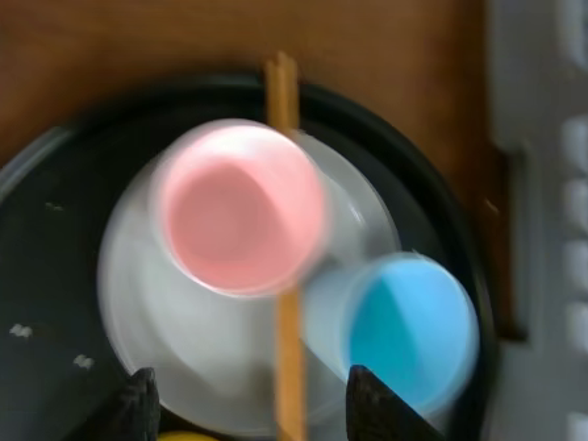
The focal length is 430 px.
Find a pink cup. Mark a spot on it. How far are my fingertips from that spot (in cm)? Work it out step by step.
Where the fingertips would meet: at (251, 389), depth ~ 9.5 cm
Pink cup: at (238, 192), depth ~ 19.3 cm
Ahead = object depth - fingertip depth = 19.3 - 9.5 = 9.8 cm
Right of the fingertips ~ -0.7 cm
Down from the fingertips ~ -5.4 cm
Total distance = sqrt(ahead**2 + right**2 + down**2) = sqrt(9.8**2 + (-0.7)**2 + (-5.4)**2) = 11.2 cm
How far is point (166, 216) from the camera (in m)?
0.182
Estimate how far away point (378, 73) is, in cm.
31.9
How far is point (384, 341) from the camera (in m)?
0.239
